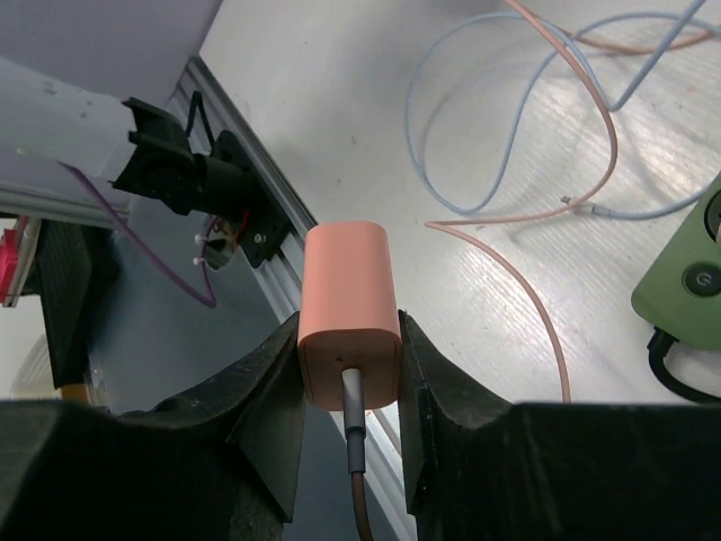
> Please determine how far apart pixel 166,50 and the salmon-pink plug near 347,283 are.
68.6 cm
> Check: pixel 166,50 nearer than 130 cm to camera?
yes
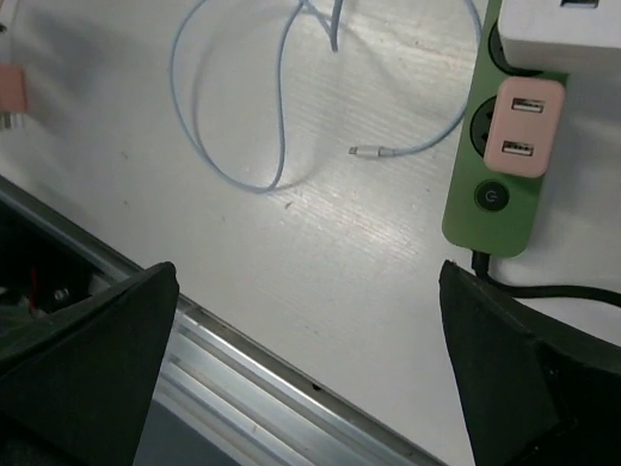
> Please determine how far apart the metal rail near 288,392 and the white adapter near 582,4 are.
30.0 cm
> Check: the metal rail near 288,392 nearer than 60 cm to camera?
yes
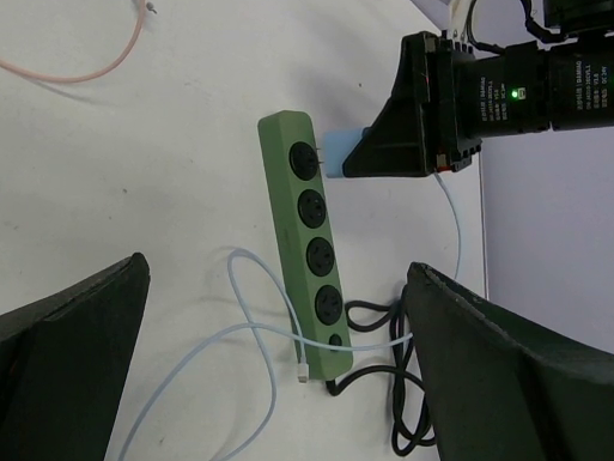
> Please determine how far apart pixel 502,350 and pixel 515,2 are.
77.3 cm
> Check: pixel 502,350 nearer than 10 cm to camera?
yes
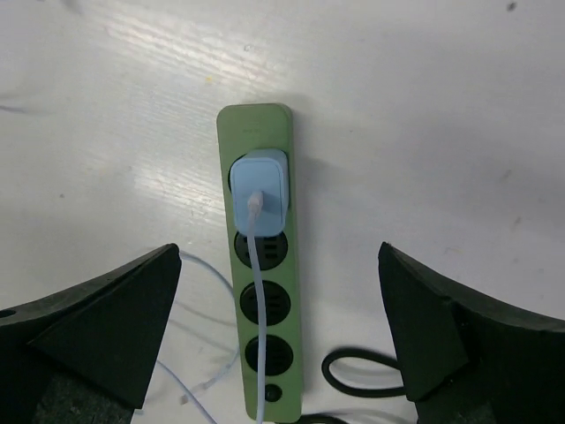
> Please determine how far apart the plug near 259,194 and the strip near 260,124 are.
5.7 cm
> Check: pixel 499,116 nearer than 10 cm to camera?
no
